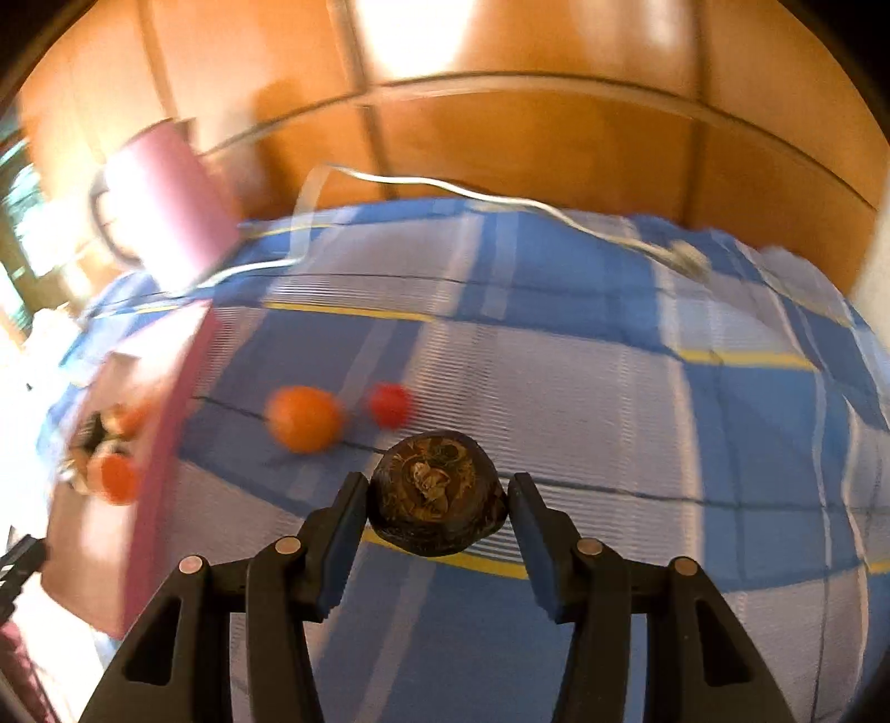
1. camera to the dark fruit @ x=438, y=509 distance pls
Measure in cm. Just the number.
10.1
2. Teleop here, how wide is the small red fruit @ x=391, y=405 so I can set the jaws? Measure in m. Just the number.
0.025
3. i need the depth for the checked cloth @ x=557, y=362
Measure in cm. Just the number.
20.3
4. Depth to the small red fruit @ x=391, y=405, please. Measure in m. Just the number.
0.177
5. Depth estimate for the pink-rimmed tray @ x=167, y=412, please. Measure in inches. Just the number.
7.4
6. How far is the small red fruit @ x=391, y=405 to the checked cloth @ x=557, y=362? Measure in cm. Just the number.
10.4
